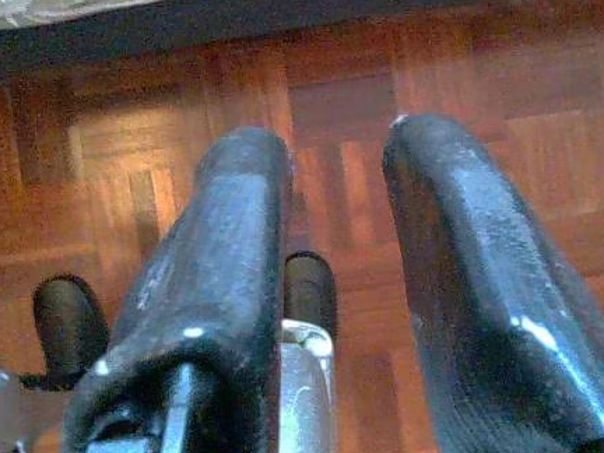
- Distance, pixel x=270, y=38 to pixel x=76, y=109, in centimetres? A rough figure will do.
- ~25 centimetres
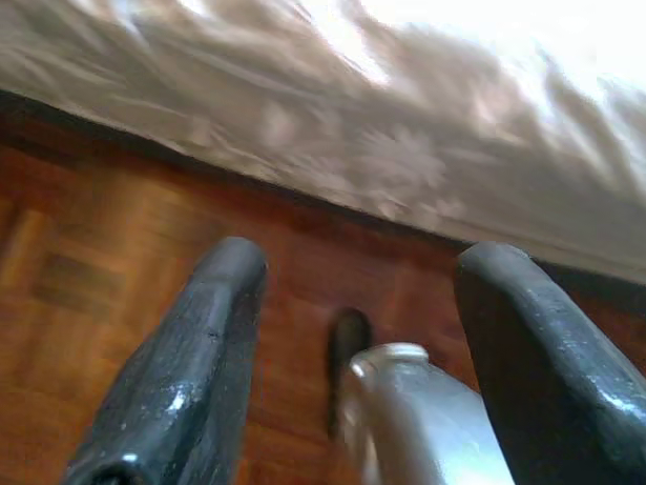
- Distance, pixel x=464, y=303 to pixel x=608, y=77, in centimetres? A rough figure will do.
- ~28 centimetres
